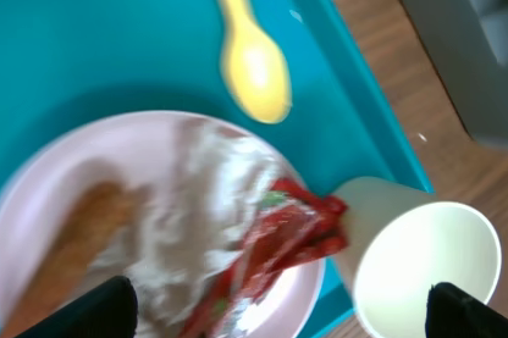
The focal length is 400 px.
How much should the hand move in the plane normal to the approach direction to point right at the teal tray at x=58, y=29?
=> 11.7 cm to the left, 4.2 cm up
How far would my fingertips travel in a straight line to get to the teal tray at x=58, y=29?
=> Around 18.8 cm
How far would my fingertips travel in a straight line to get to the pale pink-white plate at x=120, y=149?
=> Around 15.0 cm
